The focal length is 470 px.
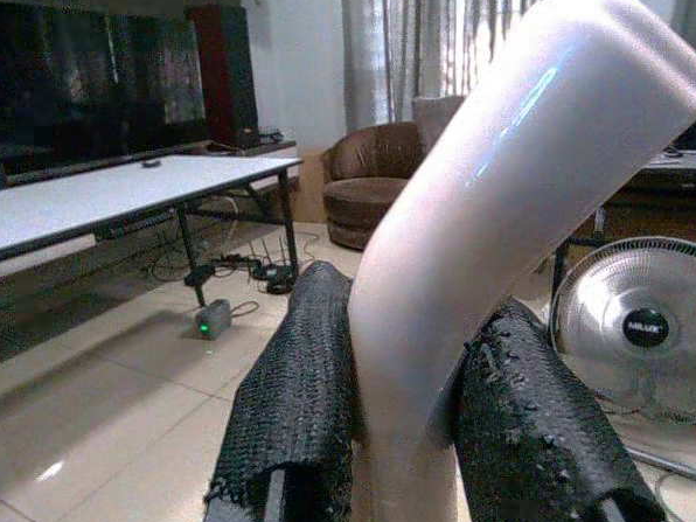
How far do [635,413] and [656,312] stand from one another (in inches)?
12.60

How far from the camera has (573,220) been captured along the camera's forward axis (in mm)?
70

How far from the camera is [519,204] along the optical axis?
6.4 centimetres

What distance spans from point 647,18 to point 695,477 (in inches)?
48.86

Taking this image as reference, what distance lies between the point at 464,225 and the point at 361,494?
0.170 feet

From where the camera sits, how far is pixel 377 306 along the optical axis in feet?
0.240

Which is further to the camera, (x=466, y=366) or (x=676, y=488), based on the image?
(x=676, y=488)

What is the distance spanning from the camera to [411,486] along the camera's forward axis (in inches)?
3.20

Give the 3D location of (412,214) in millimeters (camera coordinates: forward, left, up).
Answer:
(71, -10, 7)

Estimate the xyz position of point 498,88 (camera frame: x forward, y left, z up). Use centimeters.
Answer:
(6.6, -2.1, 2.4)

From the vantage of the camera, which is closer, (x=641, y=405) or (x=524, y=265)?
(x=524, y=265)

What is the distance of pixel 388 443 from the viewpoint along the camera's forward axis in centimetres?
7.7

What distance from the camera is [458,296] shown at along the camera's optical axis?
0.222 ft

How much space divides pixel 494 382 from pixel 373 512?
1.54 inches

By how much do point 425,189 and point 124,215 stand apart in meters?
1.058

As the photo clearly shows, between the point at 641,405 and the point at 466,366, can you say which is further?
the point at 641,405

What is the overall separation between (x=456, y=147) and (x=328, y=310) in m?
0.034

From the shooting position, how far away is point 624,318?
3.391 ft

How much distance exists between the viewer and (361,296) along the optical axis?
77 mm

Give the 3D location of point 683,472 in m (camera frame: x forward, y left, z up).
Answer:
(0.994, -0.706, -0.444)

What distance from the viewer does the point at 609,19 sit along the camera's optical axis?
61mm
